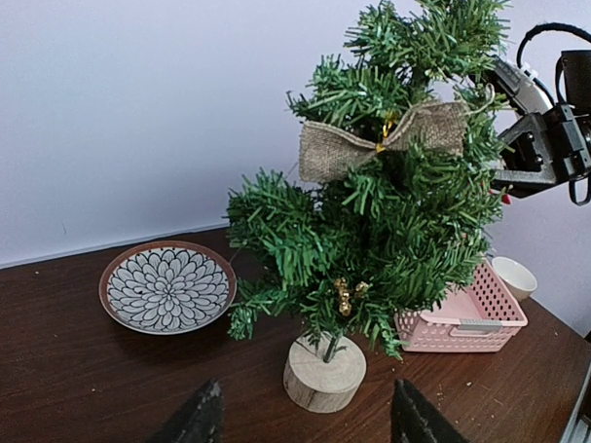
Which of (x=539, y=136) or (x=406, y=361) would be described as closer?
(x=539, y=136)

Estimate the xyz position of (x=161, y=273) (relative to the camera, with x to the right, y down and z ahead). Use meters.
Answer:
(-0.219, 0.083, 0.500)

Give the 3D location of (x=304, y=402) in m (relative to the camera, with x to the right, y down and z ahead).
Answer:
(0.009, 0.211, 0.343)

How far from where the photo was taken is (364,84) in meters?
0.20

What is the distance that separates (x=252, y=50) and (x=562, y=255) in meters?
0.82

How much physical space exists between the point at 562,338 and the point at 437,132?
2.129 feet

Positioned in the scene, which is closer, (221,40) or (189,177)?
(221,40)

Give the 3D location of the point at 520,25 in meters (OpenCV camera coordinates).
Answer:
(0.545, -0.483, 0.571)

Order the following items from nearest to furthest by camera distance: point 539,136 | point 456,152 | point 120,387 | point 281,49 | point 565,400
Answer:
point 456,152 → point 539,136 → point 120,387 → point 565,400 → point 281,49

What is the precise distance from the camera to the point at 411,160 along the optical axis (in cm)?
16.4

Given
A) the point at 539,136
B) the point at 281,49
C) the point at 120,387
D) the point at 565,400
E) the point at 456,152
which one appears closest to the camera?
the point at 456,152

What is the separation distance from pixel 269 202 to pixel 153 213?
480 mm

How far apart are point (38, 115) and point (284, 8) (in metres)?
0.48

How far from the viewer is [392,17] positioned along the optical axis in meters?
0.19

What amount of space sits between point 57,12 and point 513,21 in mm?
947

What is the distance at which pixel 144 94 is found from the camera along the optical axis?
491 millimetres

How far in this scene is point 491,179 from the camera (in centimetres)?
21.6

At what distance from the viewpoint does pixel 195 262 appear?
52.4cm

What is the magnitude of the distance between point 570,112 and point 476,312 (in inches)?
17.69

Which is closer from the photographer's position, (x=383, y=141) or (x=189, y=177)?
(x=383, y=141)

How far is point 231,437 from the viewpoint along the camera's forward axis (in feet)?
0.98

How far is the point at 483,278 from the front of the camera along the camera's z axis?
55.5 cm

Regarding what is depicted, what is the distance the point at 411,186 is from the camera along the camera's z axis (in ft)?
0.59
